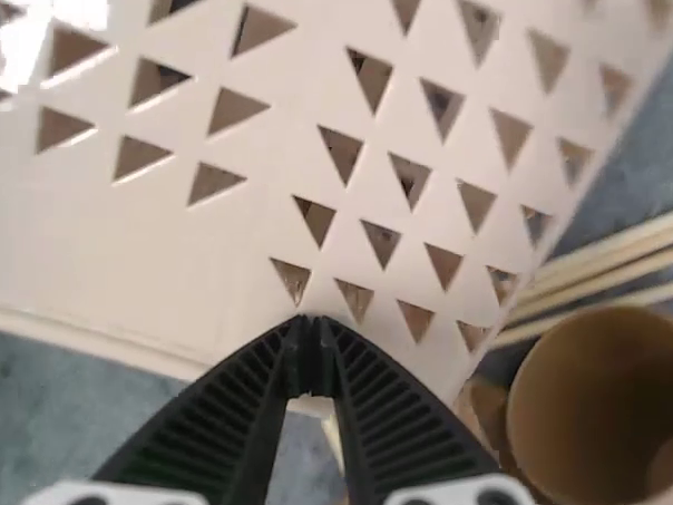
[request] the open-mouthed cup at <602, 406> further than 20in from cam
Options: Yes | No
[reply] No
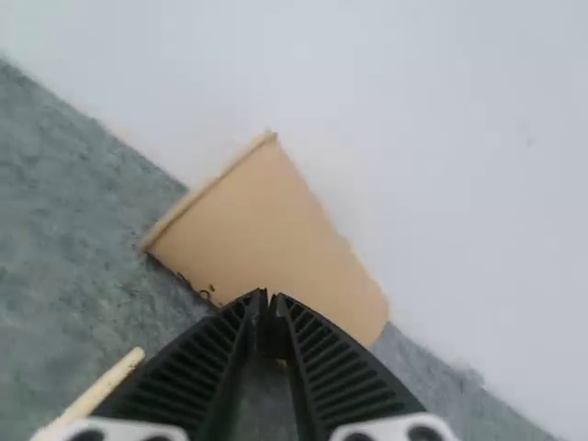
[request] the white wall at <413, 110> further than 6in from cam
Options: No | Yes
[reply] Yes
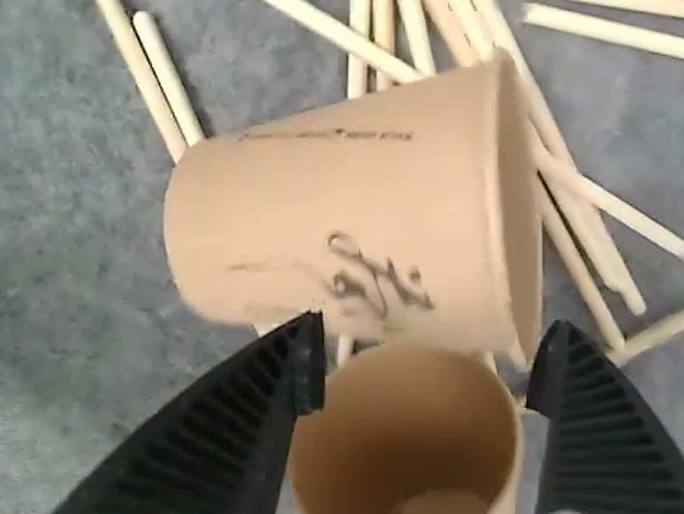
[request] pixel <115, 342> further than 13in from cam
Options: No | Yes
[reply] No
